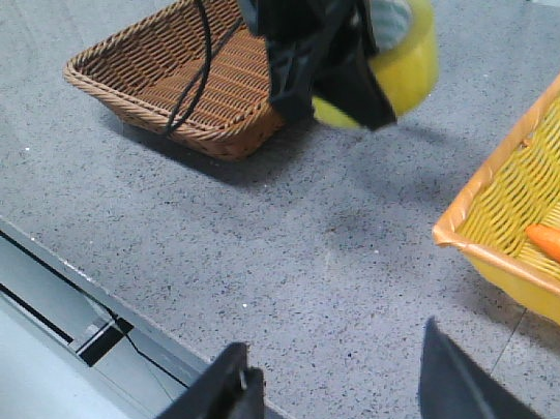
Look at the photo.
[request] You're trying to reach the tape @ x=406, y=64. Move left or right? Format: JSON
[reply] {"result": "right"}
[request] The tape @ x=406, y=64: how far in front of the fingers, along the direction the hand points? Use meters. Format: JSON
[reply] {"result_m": 0.268}
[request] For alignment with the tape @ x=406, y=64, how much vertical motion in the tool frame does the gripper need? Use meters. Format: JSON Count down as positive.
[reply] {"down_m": -0.058}
